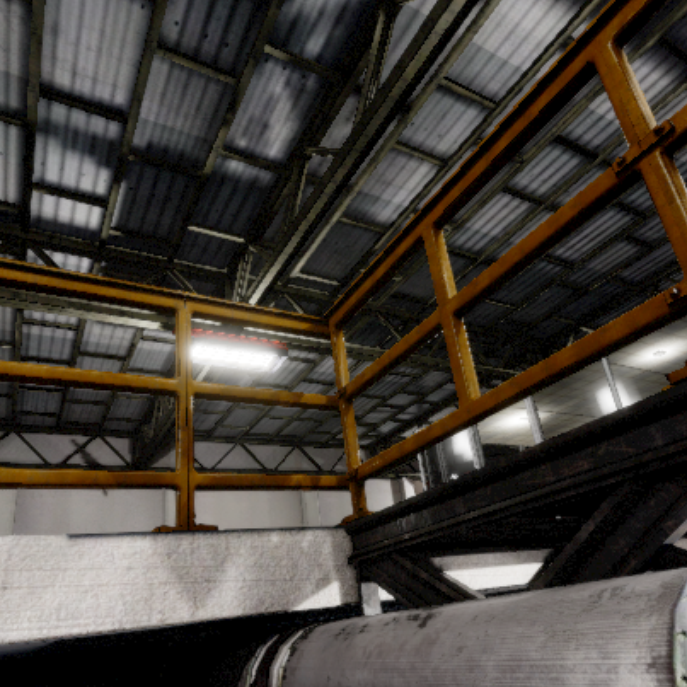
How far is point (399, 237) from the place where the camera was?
290cm

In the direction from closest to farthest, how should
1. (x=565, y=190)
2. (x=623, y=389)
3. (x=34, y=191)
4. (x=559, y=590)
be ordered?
1. (x=559, y=590)
2. (x=34, y=191)
3. (x=565, y=190)
4. (x=623, y=389)

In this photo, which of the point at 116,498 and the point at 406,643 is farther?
the point at 116,498

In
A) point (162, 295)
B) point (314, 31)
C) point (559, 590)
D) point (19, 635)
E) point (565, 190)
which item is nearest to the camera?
point (559, 590)

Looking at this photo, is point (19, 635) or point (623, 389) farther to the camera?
point (623, 389)

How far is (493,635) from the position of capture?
127 cm

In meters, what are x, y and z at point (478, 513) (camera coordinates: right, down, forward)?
(0.52, 0.67, 2.05)

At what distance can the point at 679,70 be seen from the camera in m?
6.74

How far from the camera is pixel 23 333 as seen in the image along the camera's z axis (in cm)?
988

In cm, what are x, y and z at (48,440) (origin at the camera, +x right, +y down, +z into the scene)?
(-735, 249, 1353)

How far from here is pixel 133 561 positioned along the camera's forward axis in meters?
2.28

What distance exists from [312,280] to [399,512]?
24.0 feet

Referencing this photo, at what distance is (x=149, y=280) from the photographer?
27.1ft

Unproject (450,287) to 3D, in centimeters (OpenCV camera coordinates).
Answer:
(50, -25, 257)

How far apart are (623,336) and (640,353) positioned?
26.5 ft

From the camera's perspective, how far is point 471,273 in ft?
32.6

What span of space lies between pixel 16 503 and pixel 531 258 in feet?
45.3

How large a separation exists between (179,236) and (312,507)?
10.3 m

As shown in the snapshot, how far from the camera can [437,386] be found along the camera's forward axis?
14311mm

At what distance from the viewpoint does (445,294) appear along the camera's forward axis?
99.8 inches

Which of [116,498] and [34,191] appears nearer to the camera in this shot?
[34,191]

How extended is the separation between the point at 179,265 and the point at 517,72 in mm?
5312

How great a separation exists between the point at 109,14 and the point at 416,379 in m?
9.94
